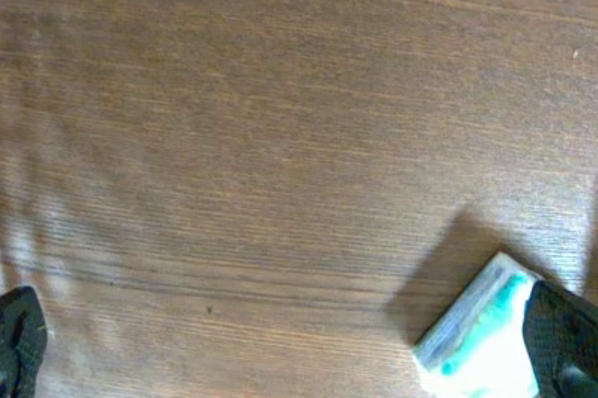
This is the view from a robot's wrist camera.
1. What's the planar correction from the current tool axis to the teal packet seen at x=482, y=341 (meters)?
0.10 metres to the right, then 0.13 metres down
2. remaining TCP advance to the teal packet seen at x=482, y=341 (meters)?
0.10 metres
